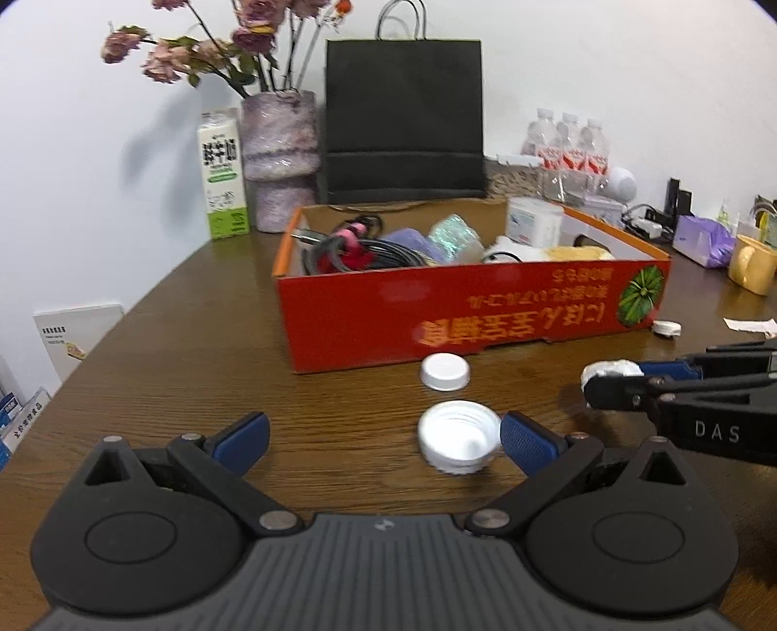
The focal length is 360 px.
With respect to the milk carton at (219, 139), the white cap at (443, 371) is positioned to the right in the frame.
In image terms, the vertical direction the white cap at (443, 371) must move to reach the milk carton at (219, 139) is up.
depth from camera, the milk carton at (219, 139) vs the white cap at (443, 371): farther
